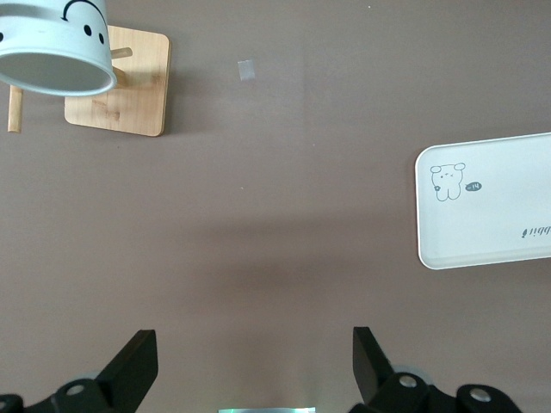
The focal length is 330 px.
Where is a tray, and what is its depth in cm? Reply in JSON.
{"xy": [485, 189], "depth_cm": 57.1}
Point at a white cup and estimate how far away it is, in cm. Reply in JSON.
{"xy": [54, 40], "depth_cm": 26.1}
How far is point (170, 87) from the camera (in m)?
0.545
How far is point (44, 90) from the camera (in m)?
0.325
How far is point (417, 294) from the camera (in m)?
0.609
